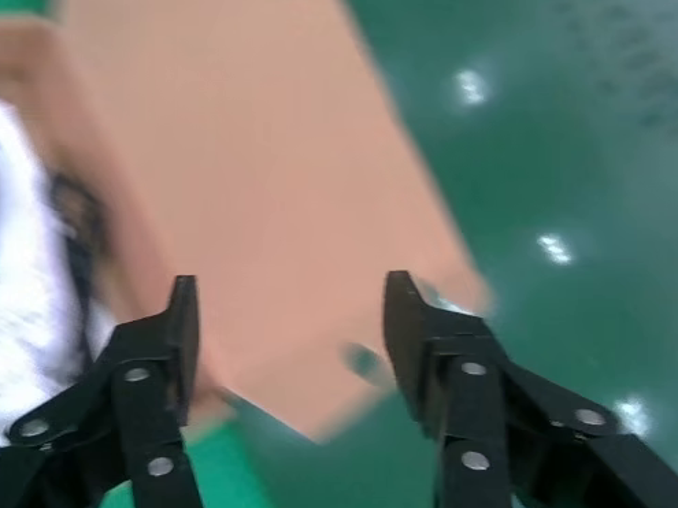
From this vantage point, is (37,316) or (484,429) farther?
(37,316)

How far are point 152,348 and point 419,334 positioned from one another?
0.06m

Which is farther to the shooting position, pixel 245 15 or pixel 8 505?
pixel 245 15

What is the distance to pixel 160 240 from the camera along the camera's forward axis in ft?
1.07

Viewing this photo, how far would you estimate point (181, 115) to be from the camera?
1.166 feet

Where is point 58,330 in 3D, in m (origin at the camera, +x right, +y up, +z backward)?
(-0.158, -0.043, -0.318)

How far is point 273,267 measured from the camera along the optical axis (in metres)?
0.37

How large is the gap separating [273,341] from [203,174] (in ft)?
0.36

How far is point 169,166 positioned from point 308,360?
144 mm

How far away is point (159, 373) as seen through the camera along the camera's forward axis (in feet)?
0.36

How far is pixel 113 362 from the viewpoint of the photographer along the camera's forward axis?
11.4cm

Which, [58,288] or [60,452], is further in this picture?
[58,288]

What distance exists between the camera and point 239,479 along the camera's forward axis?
1.239 ft

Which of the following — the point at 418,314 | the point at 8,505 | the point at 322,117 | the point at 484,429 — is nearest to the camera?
the point at 8,505

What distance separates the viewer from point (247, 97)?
0.38 metres

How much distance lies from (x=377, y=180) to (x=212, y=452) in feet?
0.71

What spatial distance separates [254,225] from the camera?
366 millimetres

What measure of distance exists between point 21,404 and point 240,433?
0.15 m

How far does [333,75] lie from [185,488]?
0.38 metres

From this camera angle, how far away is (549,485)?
0.11 metres

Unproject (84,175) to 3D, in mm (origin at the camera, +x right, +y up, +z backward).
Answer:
(-148, 46, -334)

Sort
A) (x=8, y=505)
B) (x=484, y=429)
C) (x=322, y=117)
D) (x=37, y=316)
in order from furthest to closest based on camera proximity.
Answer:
(x=322, y=117), (x=37, y=316), (x=484, y=429), (x=8, y=505)

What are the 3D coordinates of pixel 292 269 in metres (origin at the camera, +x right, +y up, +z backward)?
(-0.030, -0.010, -0.374)
